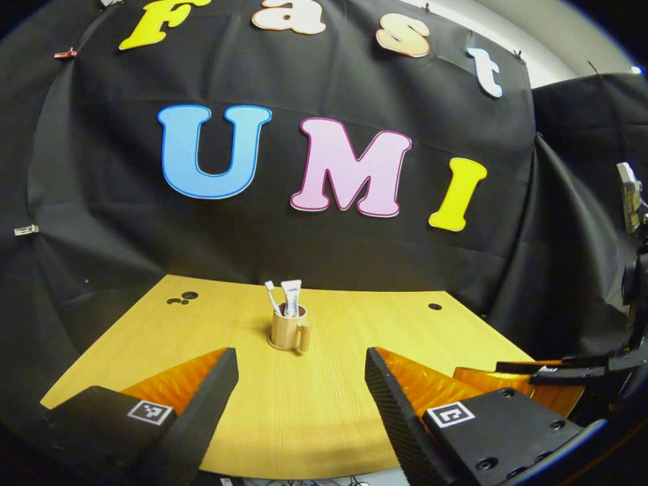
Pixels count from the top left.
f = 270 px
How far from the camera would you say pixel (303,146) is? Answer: Approx. 0.676 m
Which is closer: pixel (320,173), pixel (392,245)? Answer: Pixel (320,173)
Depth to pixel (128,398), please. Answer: Approx. 0.062 m
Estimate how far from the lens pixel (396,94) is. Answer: Approx. 0.649 m
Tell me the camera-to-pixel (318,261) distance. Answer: Approx. 0.819 m
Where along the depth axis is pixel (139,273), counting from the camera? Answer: Approx. 0.714 m
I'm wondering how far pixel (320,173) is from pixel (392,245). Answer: Approx. 0.347 m
